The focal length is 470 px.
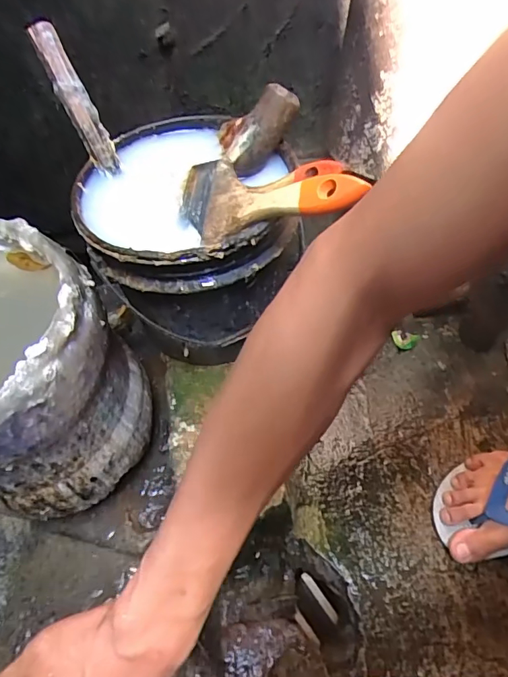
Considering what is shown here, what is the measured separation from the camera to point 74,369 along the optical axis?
1.325 ft

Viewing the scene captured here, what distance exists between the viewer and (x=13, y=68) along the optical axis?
486mm

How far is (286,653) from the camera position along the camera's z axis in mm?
422

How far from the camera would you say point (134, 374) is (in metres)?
0.554

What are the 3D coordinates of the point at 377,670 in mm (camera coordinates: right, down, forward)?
(111, 299, 424)

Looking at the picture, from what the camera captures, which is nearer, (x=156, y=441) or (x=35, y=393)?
(x=35, y=393)

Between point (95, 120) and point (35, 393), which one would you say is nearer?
point (35, 393)

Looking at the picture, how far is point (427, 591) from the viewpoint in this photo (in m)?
0.458

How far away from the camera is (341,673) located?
42.4cm

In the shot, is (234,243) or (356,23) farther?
(356,23)

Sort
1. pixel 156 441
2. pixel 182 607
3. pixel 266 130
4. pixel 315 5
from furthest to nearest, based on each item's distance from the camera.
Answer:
pixel 156 441 > pixel 315 5 > pixel 266 130 > pixel 182 607

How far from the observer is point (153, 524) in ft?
1.900

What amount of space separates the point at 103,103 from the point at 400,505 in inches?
21.43

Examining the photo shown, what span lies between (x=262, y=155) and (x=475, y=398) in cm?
38.6

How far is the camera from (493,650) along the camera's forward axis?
1.426ft

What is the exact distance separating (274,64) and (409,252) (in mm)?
385

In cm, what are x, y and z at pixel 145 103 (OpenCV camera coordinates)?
(-12.0, -26.1, 52.2)

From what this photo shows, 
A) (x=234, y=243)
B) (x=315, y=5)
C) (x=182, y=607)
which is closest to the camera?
(x=182, y=607)

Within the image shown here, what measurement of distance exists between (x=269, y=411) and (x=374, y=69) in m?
0.338

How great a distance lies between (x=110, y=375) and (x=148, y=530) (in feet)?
0.739

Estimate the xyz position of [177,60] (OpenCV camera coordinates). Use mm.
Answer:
(-80, -292, 495)

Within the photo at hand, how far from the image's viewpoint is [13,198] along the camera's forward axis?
0.594 meters

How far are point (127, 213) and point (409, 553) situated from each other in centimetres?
43.0
